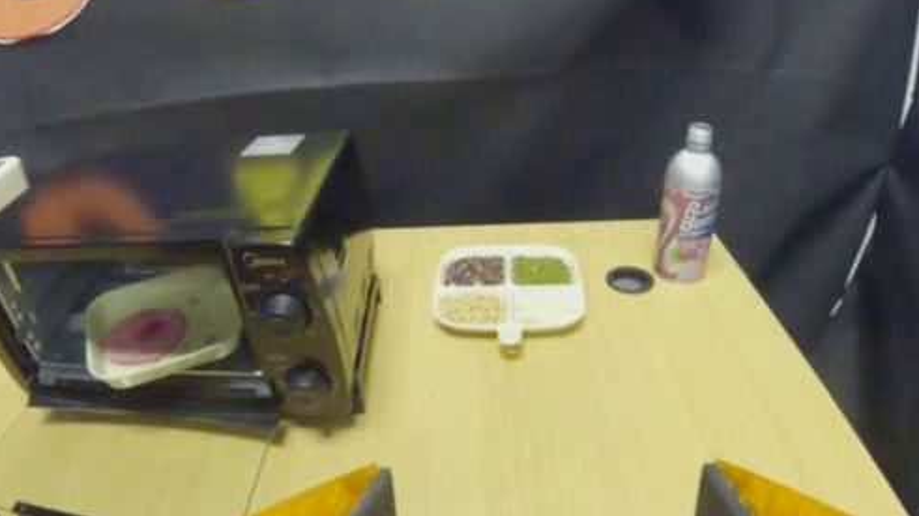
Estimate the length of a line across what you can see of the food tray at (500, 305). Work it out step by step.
True size ≈ 15.7 cm
Edges: (433, 296), (583, 296)
Size in the image = 583 - 433 = 150 px
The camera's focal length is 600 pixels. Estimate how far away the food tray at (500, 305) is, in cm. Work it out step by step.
Distance from the camera = focal length × true size / size in the image = 600 × 15.7 / 150 = 62.8 cm
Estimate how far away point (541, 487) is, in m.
0.411
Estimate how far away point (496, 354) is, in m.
0.557
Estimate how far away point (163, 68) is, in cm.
65.2
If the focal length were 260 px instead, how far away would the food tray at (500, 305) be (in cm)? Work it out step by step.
Distance from the camera = focal length × true size / size in the image = 260 × 15.7 / 150 = 27.2 cm
